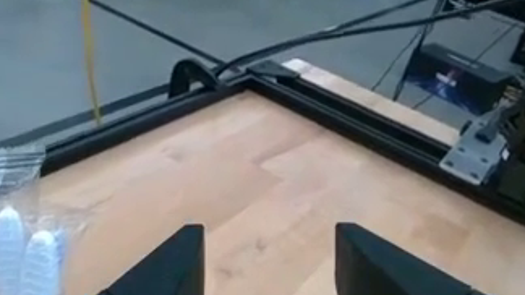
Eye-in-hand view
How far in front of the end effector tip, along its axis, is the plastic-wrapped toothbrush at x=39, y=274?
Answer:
The plastic-wrapped toothbrush at x=39, y=274 lies ahead of the gripper tips, along the gripper axis, by 5.2 centimeters.
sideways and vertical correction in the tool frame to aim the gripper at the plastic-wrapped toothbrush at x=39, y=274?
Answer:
The alignment correction needed for the plastic-wrapped toothbrush at x=39, y=274 in the gripper's own frame is 6.9 centimeters to the left and 4.3 centimeters down.
